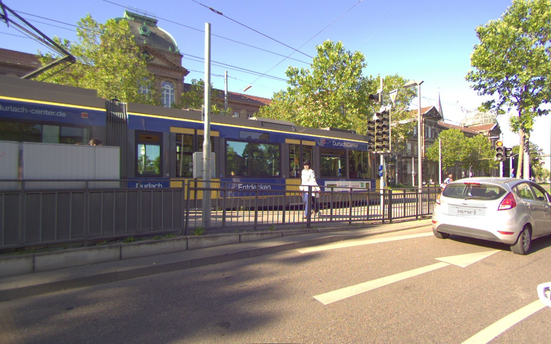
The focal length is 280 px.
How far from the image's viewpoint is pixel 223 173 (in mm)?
9328

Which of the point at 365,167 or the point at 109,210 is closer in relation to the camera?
the point at 109,210

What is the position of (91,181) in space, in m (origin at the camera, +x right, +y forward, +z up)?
(-2.80, 4.25, -0.11)

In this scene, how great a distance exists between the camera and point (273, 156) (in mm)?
10431

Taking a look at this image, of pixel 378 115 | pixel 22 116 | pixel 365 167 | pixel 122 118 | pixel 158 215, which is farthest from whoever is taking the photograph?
pixel 365 167

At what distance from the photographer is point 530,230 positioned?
5641 mm

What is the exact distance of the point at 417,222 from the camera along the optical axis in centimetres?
823

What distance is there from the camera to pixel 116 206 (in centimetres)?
435

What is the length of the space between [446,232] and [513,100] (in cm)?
1639

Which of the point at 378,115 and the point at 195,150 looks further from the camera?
the point at 378,115

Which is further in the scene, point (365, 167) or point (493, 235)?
point (365, 167)

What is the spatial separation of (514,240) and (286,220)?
467 cm

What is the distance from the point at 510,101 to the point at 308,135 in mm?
12953

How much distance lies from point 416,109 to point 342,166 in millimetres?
5500

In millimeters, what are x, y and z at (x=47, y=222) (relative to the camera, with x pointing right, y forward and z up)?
(-3131, 3842, -633)

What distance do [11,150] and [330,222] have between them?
6136 millimetres

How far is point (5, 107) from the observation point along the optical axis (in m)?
6.32

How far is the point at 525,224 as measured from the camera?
5.68 meters

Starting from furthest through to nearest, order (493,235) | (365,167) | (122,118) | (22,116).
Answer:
1. (365,167)
2. (122,118)
3. (22,116)
4. (493,235)

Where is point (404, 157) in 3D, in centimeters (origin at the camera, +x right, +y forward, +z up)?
(3053, 6781, 388)

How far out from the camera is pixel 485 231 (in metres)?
5.48

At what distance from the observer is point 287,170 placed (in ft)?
35.2

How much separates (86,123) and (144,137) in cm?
139
